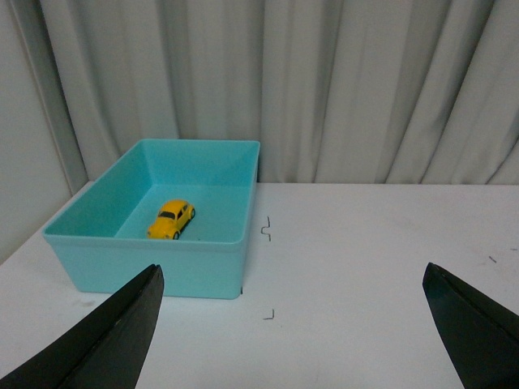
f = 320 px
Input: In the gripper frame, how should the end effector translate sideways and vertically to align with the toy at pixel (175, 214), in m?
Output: It's 0.135 meters left and 0.195 meters down.
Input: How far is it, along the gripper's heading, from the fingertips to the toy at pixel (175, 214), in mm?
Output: About 335 millimeters, forward only.
